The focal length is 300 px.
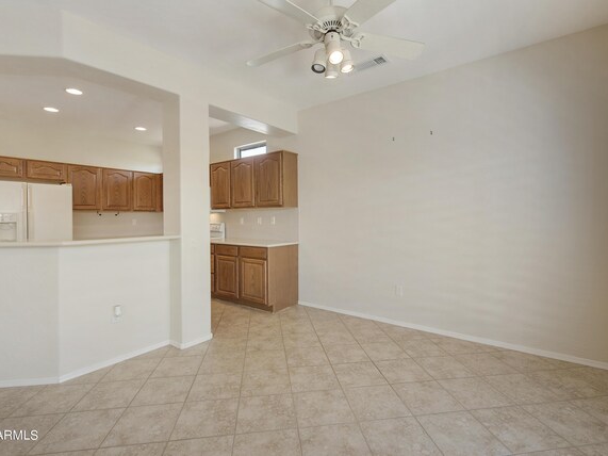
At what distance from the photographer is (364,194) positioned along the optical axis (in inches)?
143

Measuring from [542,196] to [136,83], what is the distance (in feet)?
11.9

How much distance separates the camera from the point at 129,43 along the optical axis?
2416 millimetres

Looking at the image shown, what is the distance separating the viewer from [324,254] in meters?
4.01

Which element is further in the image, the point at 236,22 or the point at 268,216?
the point at 268,216

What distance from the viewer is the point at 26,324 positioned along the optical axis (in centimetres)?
218

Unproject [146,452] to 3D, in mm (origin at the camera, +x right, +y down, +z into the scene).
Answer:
(-819, 1164, 1534)

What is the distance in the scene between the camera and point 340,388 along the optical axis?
2123mm

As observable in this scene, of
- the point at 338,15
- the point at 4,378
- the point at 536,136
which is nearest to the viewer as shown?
the point at 338,15

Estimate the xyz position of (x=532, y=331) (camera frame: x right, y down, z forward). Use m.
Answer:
(2.05, 0.93, 2.67)

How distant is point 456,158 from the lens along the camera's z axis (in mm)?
2997

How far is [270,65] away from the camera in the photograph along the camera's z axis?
9.44ft

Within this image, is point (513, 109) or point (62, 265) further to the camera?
point (513, 109)

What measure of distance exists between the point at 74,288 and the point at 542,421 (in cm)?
334

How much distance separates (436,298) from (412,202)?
106cm

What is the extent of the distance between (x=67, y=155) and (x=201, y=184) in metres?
3.41

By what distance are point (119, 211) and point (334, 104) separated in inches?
163

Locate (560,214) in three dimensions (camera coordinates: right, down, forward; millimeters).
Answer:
(2179, -113, 2528)

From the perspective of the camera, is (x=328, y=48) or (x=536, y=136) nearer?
(x=328, y=48)

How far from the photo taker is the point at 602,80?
237 cm

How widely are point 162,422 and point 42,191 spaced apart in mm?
3687

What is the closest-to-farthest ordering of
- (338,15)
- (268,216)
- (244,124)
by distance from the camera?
(338,15) → (244,124) → (268,216)

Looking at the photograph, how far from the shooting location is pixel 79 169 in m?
4.65
